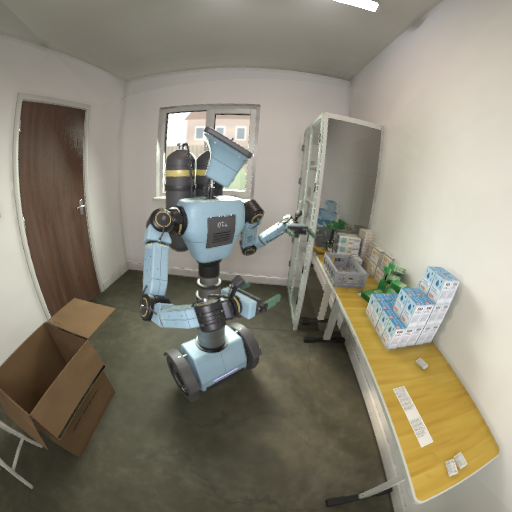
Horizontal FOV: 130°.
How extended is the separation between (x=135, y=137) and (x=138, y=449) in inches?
114.33

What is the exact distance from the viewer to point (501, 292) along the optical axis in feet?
1.402

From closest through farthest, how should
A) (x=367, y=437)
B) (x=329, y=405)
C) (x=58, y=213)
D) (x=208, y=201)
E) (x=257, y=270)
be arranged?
(x=208, y=201)
(x=367, y=437)
(x=329, y=405)
(x=58, y=213)
(x=257, y=270)

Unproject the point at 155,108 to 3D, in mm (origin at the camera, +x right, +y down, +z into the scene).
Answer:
(-1143, -1677, 2004)

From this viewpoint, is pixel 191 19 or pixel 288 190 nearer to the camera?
pixel 191 19

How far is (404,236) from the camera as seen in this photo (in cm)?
111.4

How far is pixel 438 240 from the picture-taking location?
0.814 m

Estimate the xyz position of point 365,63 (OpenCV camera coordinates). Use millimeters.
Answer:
(980, -1724, 1324)

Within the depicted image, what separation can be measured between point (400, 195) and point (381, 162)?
1.259ft

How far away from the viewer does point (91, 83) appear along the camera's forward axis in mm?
1332

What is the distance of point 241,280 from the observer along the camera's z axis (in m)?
0.548

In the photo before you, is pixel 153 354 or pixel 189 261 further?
pixel 189 261

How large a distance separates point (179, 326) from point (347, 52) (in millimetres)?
2227

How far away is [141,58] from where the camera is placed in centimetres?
137.9

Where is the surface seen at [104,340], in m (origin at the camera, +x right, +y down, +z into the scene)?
(-1.293, 0.721, 1.529)

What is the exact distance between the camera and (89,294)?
1954mm

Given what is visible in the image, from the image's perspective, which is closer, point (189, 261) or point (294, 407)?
point (294, 407)

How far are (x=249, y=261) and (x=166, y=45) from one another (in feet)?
8.080

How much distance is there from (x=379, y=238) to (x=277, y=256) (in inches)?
52.92

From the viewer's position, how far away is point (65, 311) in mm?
1079

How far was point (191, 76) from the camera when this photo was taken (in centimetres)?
186.1

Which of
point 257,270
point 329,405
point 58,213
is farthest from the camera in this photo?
point 257,270

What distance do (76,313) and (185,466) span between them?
1118 mm
